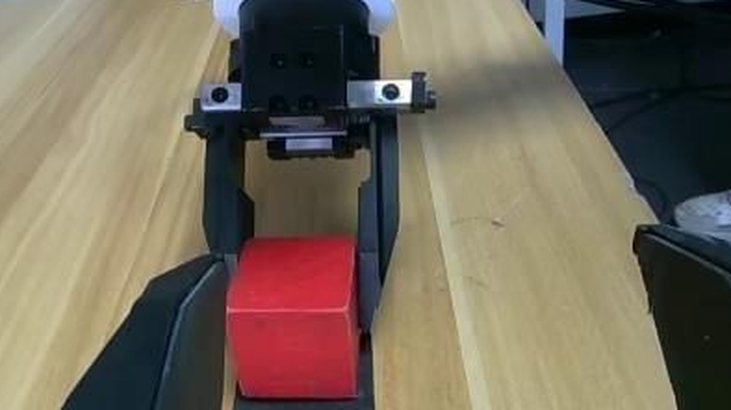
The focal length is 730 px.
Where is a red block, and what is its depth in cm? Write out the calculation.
Location: (295, 295)
Edges: (293, 238), (293, 397)
Size in the image = 397 - 238 = 159 px
Actual size ~ 5.6 cm
Distance = focal length * actual size / size in the image = 730 * 5.6 / 159 = 25.7 cm
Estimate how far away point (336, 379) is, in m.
0.243
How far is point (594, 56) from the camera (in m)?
2.036
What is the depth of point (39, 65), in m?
0.533
